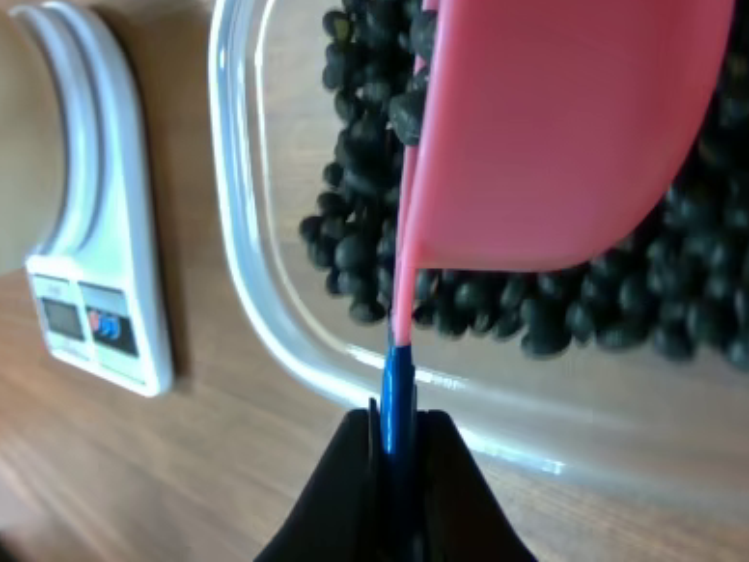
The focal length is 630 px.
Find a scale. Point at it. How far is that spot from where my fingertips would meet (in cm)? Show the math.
Where the fingertips would meet: at (399, 443), depth ≈ 9.5 cm
Scale: at (91, 271), depth ≈ 34.9 cm
Ahead = object depth - fingertip depth = 34.9 - 9.5 = 25.4 cm
Right of the fingertips ≈ -17.3 cm
Down from the fingertips ≈ -0.2 cm
Distance = sqrt(ahead^2 + right^2 + down^2) = sqrt(25.4^2 + (-17.3)^2 + (-0.2)^2) = 30.7 cm
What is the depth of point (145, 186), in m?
0.33
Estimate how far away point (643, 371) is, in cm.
14.6
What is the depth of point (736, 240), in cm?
11.8
